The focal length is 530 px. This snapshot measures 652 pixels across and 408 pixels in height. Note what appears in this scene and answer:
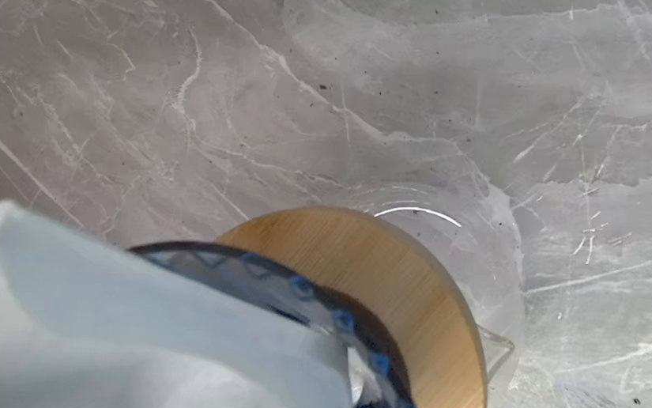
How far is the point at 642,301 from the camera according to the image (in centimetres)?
22.9

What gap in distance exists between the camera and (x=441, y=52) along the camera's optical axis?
259 mm

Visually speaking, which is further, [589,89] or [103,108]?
[103,108]

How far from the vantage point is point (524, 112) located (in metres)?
0.245

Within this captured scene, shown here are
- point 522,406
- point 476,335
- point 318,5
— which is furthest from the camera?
point 318,5

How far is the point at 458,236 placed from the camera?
0.260m

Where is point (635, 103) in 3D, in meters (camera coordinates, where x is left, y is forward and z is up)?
(-0.146, 0.226, 0.045)

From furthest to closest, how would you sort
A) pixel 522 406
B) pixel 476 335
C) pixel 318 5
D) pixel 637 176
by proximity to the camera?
pixel 318 5 > pixel 522 406 > pixel 637 176 > pixel 476 335

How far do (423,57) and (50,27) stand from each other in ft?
0.695

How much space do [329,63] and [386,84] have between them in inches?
1.27

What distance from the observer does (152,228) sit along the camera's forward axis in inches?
12.63

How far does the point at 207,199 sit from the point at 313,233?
0.163m

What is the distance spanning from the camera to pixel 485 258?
25.6 cm

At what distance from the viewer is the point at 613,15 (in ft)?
0.746

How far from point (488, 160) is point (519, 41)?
5.7 cm

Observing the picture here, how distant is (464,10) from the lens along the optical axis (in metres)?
0.253

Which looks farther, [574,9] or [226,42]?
[226,42]

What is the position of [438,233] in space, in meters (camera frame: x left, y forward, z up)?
(-0.057, 0.264, -0.014)

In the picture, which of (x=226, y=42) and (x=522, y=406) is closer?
(x=522, y=406)

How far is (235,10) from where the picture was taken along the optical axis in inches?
11.71

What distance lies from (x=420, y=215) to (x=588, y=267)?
87mm

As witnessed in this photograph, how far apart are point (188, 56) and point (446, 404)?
0.231 m

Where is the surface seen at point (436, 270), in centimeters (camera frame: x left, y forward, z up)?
(-3.1, 14.4, -1.7)
